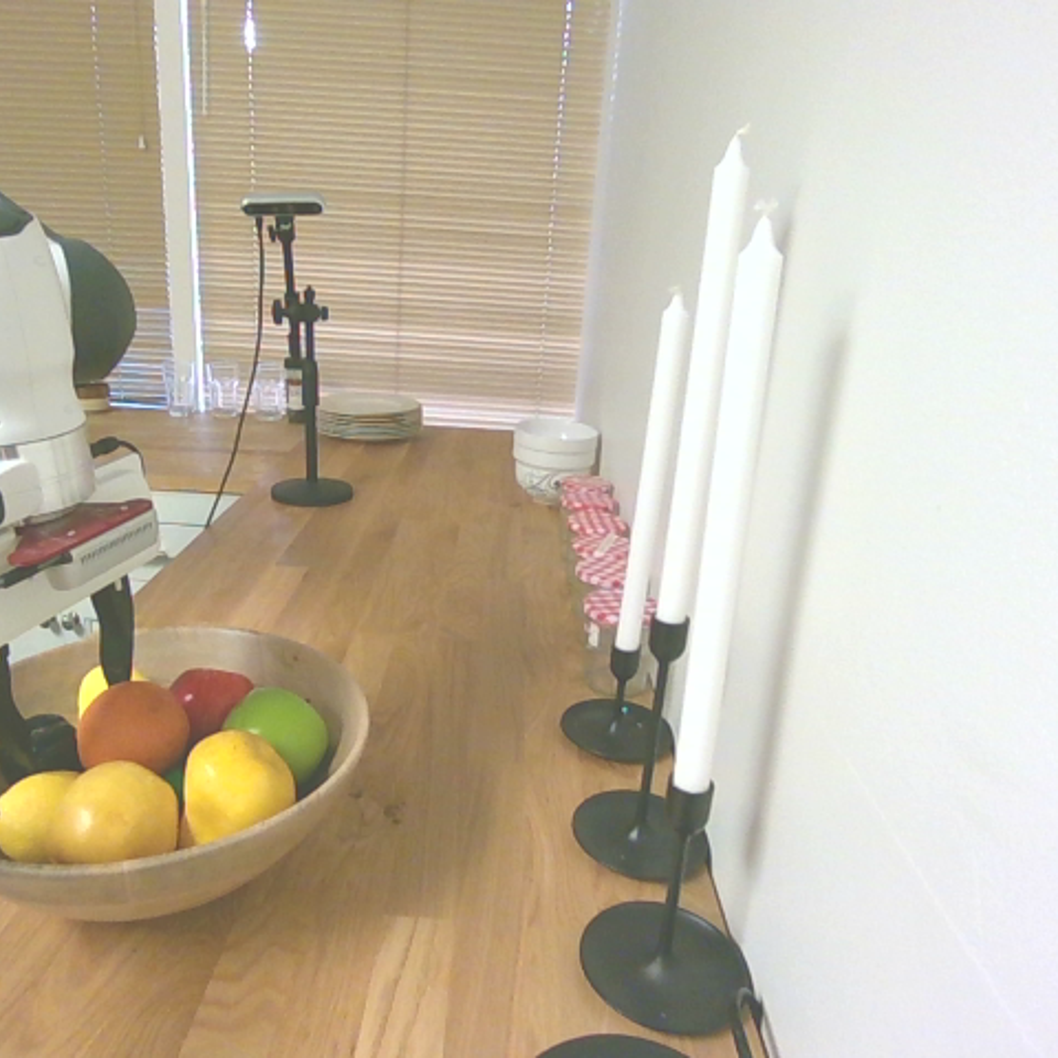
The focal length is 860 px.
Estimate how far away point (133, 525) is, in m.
0.622
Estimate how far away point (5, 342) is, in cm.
48.1
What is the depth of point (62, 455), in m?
0.523
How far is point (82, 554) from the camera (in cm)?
58.3
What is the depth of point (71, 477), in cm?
53.2
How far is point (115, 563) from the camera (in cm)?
61.1
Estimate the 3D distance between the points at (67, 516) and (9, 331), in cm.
12.3
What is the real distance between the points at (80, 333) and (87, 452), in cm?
9.9
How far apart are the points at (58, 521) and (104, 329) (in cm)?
14.7
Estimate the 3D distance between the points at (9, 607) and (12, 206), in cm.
23.8
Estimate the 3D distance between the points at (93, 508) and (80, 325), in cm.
12.5
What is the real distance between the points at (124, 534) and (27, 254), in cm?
20.5
